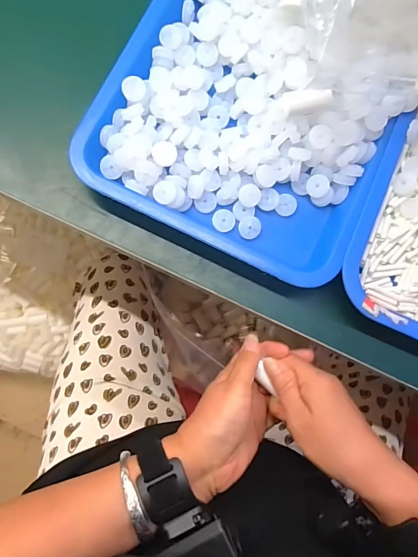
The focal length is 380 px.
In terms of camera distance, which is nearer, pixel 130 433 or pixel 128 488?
pixel 128 488

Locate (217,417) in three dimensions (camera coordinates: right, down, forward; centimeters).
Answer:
(0.7, 10.7, 28.6)

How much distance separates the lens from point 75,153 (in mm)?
338

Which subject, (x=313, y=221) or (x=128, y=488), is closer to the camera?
(x=128, y=488)

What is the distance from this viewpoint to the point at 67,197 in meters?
0.362

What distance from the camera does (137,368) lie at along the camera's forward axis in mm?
514

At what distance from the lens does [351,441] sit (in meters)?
0.283

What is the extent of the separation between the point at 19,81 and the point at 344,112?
33.7 cm

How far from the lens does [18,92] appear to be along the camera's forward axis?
1.342ft

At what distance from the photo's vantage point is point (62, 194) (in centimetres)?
36.2

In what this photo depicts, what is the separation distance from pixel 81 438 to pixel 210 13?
0.487 meters

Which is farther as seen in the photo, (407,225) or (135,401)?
(135,401)

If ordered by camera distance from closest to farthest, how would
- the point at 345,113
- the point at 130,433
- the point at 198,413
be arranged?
the point at 198,413 < the point at 345,113 < the point at 130,433

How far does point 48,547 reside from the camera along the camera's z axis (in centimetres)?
24.2

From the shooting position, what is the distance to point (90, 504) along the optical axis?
0.864 feet

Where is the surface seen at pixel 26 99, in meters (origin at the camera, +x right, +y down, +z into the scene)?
(-0.190, -0.184, 0.405)

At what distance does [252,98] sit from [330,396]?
285 mm

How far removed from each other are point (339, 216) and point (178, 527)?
0.296 meters

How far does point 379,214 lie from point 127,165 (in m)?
0.237

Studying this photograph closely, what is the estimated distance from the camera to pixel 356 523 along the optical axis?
29.8 centimetres

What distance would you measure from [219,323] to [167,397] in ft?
1.046

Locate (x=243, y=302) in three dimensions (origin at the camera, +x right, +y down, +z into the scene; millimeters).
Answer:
(33, 24, 356)

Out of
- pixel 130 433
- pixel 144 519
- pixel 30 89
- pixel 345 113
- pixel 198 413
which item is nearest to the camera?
pixel 144 519
